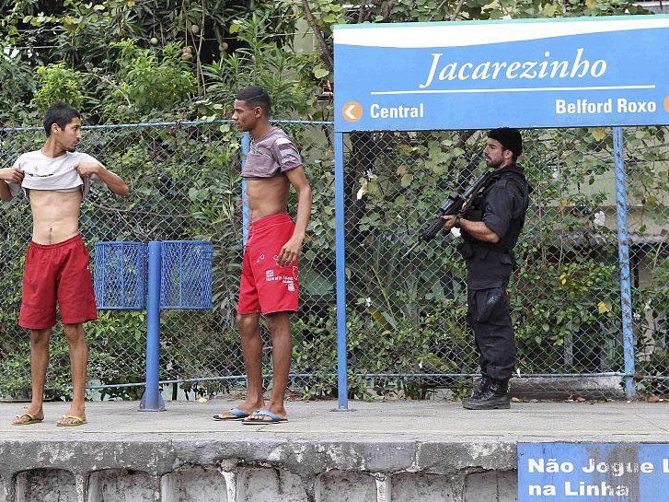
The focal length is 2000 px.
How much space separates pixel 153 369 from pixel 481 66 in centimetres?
332

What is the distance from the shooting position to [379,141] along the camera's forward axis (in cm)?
1674

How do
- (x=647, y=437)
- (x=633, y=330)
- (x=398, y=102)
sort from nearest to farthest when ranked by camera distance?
(x=647, y=437), (x=398, y=102), (x=633, y=330)

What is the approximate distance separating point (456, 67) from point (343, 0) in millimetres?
7031

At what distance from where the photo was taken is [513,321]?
16.1 meters

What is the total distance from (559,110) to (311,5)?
18.6 feet

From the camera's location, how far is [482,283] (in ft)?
45.2

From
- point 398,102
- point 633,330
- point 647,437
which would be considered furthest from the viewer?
point 633,330

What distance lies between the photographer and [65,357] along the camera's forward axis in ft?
54.7

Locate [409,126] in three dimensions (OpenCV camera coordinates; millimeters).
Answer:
(502, -826, 13299)

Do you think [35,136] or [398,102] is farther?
[35,136]

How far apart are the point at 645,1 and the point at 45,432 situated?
12.3 m

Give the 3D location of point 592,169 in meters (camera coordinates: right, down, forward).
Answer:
(2.05, -0.65, 15.90)

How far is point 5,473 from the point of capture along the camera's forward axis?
35.3 feet

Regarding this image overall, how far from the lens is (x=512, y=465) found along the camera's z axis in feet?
33.8

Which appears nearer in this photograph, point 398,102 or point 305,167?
point 398,102

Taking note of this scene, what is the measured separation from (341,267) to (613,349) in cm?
337

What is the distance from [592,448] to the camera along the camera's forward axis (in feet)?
33.5

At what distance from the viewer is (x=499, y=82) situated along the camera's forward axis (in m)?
13.2

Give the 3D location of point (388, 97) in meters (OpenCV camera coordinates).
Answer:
(0.36, -1.02, 13.30)

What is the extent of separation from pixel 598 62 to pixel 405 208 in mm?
3580

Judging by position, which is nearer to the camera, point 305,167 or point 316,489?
point 316,489

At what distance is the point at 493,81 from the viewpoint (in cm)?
1320
